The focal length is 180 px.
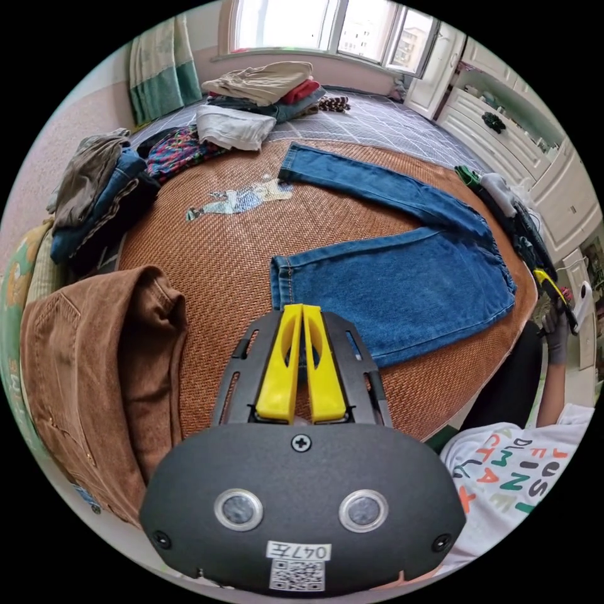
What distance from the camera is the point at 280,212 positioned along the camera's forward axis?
43.4 cm

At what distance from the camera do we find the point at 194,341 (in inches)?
11.88

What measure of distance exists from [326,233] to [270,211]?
0.164m

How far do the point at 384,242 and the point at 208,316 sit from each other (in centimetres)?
45.5

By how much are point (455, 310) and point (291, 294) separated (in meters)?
0.447

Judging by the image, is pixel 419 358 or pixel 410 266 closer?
pixel 419 358

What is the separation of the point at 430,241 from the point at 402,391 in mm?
449

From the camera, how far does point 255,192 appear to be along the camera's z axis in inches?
17.97

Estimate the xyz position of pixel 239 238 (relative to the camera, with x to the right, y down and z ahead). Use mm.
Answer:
(-153, -159, 387)

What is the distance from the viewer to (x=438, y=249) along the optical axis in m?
0.449

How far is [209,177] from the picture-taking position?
0.466m

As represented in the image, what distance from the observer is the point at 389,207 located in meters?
0.490

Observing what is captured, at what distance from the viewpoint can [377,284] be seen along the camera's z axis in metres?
0.381

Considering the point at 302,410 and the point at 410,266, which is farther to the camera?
the point at 410,266

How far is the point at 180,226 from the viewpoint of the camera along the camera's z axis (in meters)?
0.383

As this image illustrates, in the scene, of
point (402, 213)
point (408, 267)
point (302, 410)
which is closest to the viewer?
point (302, 410)

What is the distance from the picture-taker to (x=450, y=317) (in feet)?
1.234

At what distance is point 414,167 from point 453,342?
959mm

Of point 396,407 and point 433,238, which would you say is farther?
point 433,238

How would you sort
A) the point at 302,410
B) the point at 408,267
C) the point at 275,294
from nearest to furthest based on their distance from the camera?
1. the point at 302,410
2. the point at 275,294
3. the point at 408,267

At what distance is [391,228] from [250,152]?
0.616 metres

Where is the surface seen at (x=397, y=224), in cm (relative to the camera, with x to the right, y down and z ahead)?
(29.4, -25.4, 47.7)

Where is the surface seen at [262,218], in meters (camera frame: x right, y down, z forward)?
(-0.107, -0.226, 0.421)
